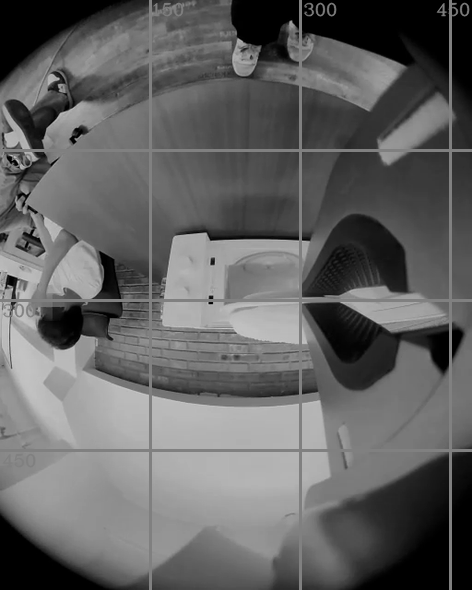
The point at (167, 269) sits 598 mm from the camera.
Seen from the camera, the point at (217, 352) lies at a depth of 762 mm.
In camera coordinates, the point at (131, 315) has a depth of 818 mm.
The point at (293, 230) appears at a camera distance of 335 mm.
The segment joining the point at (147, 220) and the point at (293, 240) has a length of 402 mm.
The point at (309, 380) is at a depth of 704 mm.
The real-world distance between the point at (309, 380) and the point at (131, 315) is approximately 1222 mm.
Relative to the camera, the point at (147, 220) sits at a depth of 294 mm.
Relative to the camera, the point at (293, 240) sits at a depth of 371 mm.
